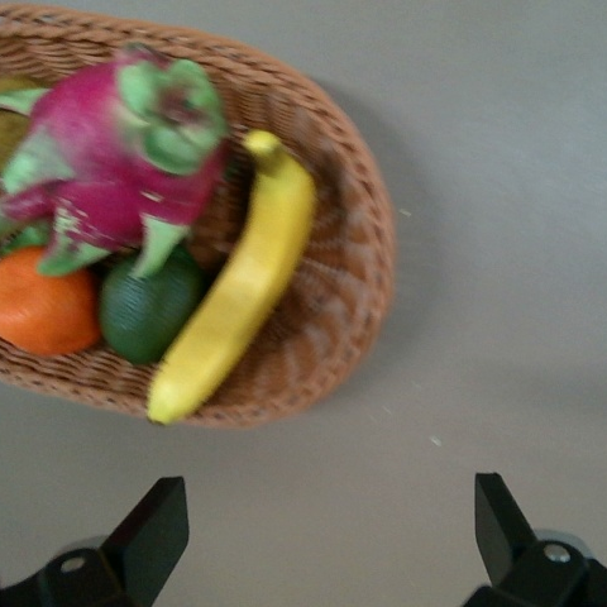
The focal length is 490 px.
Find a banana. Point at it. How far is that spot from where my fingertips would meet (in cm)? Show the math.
Where the fingertips would meet: pixel (331, 483), depth ≈ 16.4 cm
Banana: pixel (226, 321), depth ≈ 30.8 cm
Ahead = object depth − fingertip depth = 30.8 − 16.4 = 14.4 cm
Right of the fingertips ≈ -7.5 cm
Down from the fingertips ≈ -5.0 cm
Distance = √(ahead² + right² + down²) = √(14.4² + (-7.5)² + (-5.0)²) = 17.0 cm
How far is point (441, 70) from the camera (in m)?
0.324
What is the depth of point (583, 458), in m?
0.390
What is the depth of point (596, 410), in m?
0.379
